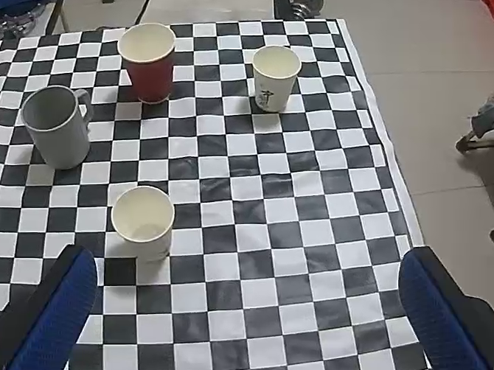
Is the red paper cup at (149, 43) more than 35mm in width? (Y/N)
Y
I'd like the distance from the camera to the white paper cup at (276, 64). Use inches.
27.4in
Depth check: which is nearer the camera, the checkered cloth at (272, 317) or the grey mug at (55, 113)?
The checkered cloth
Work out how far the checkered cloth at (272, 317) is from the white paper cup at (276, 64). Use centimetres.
37.3cm
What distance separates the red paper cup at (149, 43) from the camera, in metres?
0.678m
